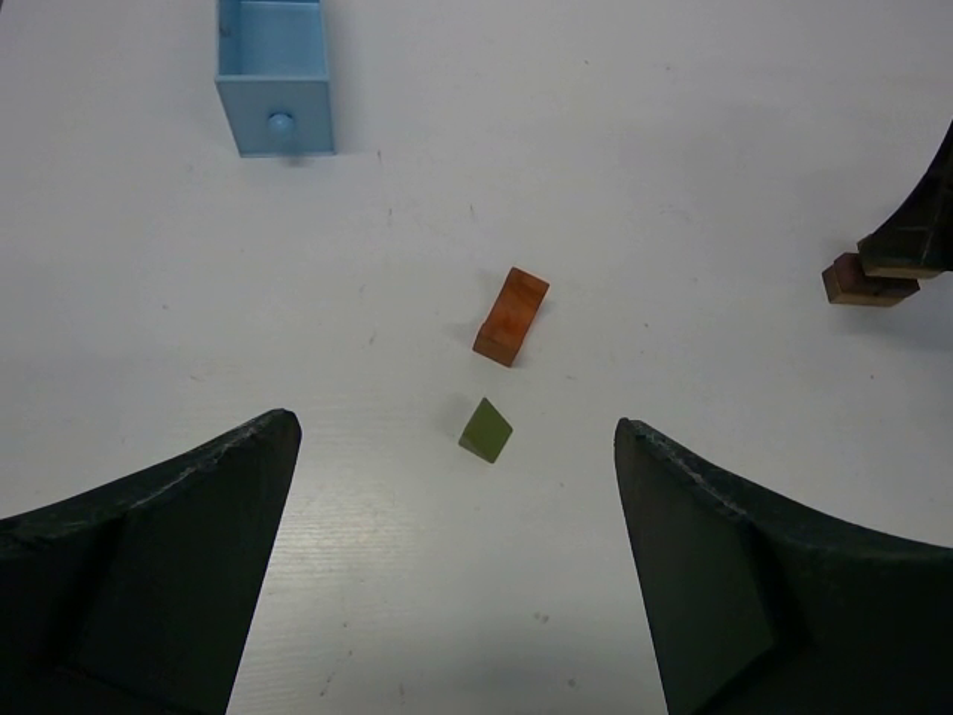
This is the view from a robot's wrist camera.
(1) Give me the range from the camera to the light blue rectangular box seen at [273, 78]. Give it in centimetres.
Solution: 38.3 centimetres
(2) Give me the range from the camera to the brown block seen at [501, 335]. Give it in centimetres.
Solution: 39.8 centimetres
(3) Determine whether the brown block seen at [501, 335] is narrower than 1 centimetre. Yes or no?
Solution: no
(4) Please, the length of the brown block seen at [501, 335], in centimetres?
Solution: 6.5 centimetres
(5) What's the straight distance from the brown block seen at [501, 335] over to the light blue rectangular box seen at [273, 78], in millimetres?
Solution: 227 millimetres
